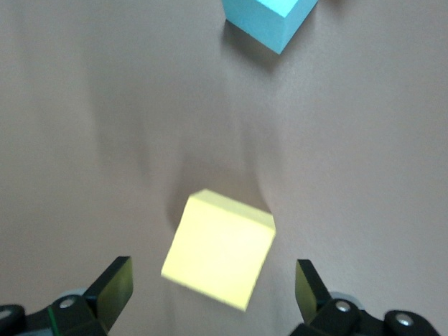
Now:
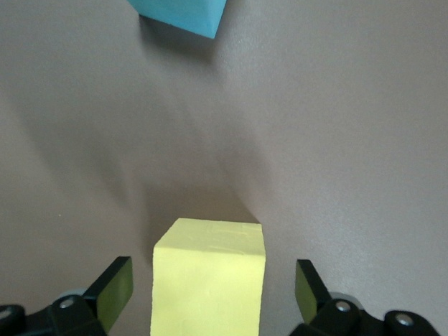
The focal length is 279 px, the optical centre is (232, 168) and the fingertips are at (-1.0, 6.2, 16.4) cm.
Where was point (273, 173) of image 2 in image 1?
[295, 175]
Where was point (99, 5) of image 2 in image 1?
[196, 3]
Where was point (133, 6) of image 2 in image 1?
[224, 11]
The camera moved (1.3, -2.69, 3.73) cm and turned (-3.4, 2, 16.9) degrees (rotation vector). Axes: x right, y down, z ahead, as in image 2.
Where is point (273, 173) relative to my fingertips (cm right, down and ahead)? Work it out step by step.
Match in image 1: (295, 175)
Lens distortion: small
Corrected for the turn = (295, 175) rotated by (3.4, -2, -16.9) degrees = (282, 142)
Parallax in y = 142 - 173 = -31 px
Pixels from centre = 142 - 168 = -26 px
Depth = (focal length · move down - pixels from centre · move ahead) / parallax = (279 · (-2.69) - (-26) · 3.73) / (-31) = (-750.51 - (-96.98)) / (-31) = -653.53 / (-31) = 21.1 cm
Right of the camera = (x - centre x) · depth / focal length = (273 - 232) · 21.1 / 279 = 3.1 cm
Down from the camera = (y - centre y) · depth / focal length = (173 - 168) · 21.1 / 279 = 0.4 cm
From the fingertips = (right, down, depth) - fingertips = (3.1, 0.4, 21.1) - (-1.0, 6.2, 16.4) = (4.1, -5.8, 4.7) cm
Would the fingertips close on that exact spot? no
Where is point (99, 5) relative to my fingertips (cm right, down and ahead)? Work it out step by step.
Match in image 1: (196, 3)
Lens distortion: small
Corrected for the turn = (196, 3) rotated by (3.4, -2, -16.9) degrees = (134, -1)
Parallax in x = 134 - 99 = 35 px
Pixels from centre = 134 - 232 = -98 px
Depth = (focal length · move right - pixels from centre · move ahead) / parallax = (279 · 1.3 - (-98) · 3.73) / 35 = (362.7 - (-365.54)) / 35 = 728.24 / 35 = 20.8 cm
Right of the camera ≈ -10.0 cm
Down from the camera ≈ -12.3 cm
From the fingertips = (right, down, depth) - fingertips = (-10.0, -12.3, 20.8) - (-1.0, 6.2, 16.4) = (-9.0, -18.5, 4.4) cm
Would the fingertips close on that exact spot? no
